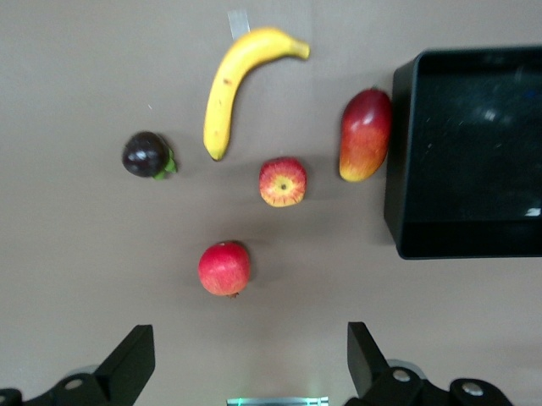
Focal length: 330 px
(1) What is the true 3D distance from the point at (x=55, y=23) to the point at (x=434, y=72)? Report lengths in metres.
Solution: 0.495
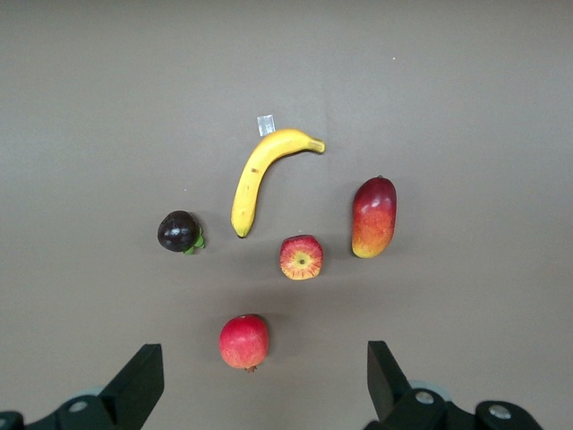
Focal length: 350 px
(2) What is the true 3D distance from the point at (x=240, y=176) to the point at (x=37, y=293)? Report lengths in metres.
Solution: 0.398
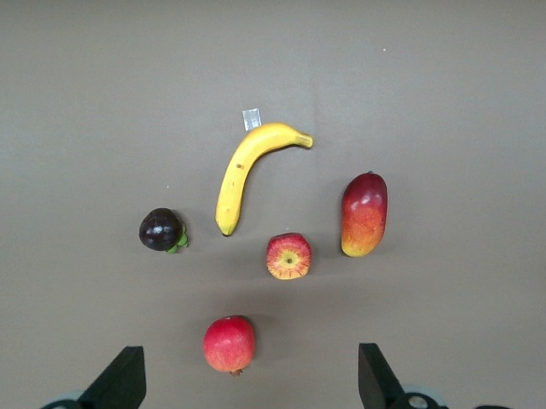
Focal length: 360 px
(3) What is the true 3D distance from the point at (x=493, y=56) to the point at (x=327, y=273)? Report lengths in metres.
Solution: 0.396
